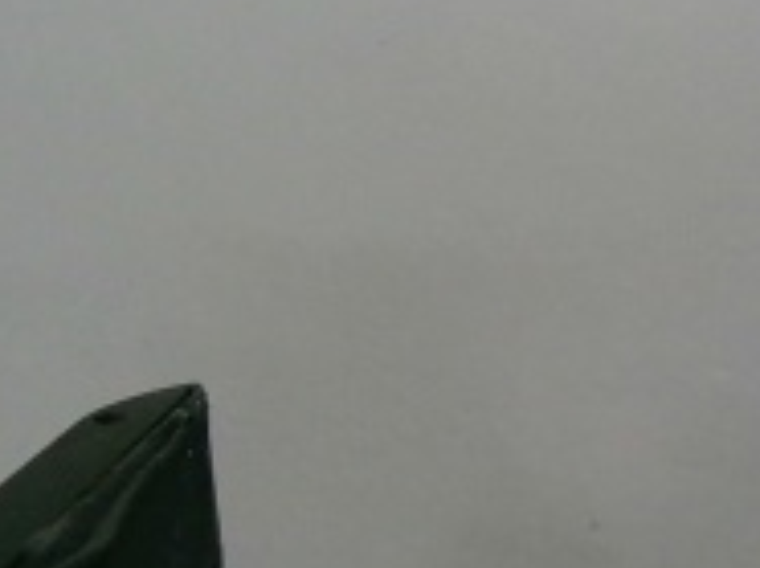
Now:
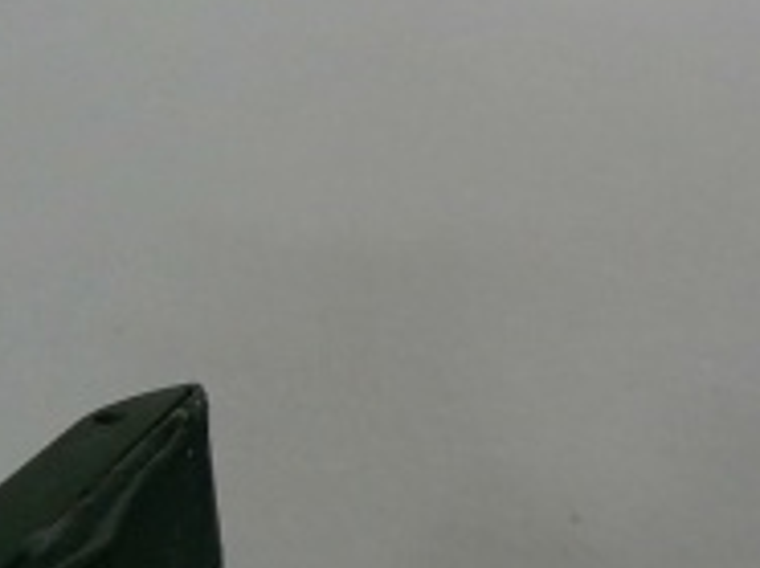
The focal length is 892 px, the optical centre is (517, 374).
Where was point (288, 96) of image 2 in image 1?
[305, 108]
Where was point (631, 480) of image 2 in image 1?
[645, 486]
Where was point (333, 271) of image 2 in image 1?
[351, 282]
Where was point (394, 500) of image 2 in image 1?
[413, 506]
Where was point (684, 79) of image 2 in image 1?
[695, 89]
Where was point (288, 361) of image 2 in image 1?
[308, 370]
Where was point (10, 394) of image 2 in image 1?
[39, 403]
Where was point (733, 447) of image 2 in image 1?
[745, 453]
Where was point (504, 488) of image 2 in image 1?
[521, 494]
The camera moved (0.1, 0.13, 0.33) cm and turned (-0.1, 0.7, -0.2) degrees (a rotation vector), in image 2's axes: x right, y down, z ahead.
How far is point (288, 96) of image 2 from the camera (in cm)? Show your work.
Same point in image 1: (305, 108)
Lens distortion: small
Corrected for the turn = (305, 108) rotated by (0.1, -0.7, 0.2) degrees = (294, 105)
Parallax in y = 105 − 96 = 9 px, too small to triangulate
Depth by eye ≈ 20.4 cm
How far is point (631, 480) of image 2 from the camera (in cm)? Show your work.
Same point in image 1: (645, 486)
Lens distortion: small
Corrected for the turn = (645, 486) rotated by (0.1, -0.7, 0.2) degrees = (633, 485)
Parallax in y = 485 − 480 = 5 px, too small to triangulate
Depth by eye ≈ 15.7 cm
